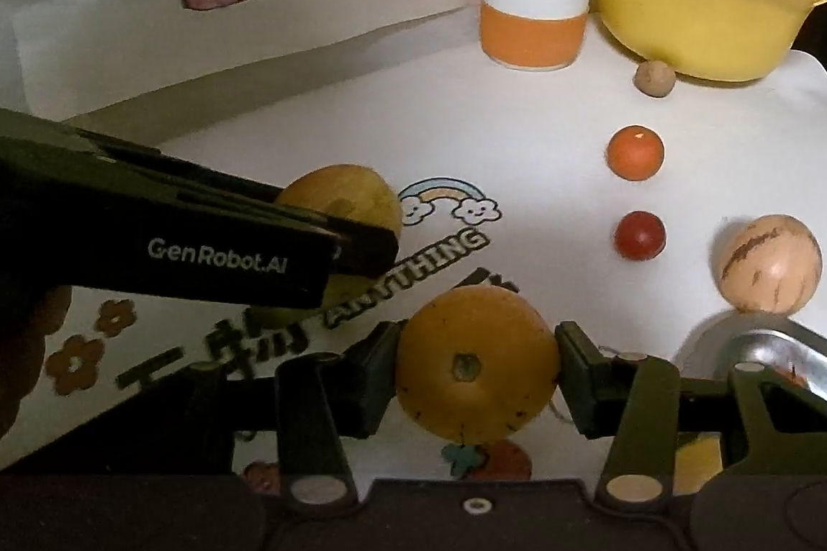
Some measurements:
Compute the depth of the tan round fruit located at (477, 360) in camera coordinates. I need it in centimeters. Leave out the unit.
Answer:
12.7
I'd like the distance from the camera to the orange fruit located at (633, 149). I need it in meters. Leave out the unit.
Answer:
0.288
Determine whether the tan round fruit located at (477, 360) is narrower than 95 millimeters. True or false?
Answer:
true
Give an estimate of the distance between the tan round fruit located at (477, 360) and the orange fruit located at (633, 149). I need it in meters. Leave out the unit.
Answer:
0.195
